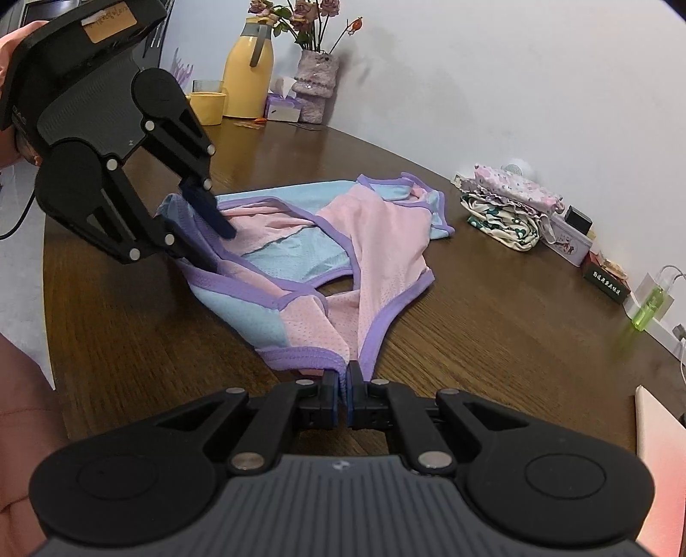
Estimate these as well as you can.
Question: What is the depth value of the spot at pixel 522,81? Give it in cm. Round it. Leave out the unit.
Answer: 52

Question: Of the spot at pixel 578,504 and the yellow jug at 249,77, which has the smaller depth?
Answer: spot at pixel 578,504

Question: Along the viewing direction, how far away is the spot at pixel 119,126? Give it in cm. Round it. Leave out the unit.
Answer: 14

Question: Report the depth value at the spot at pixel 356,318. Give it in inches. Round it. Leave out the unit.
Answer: 9

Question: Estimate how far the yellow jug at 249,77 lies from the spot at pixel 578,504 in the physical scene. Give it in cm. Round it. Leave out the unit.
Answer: 93

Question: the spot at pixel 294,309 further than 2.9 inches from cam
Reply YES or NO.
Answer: YES

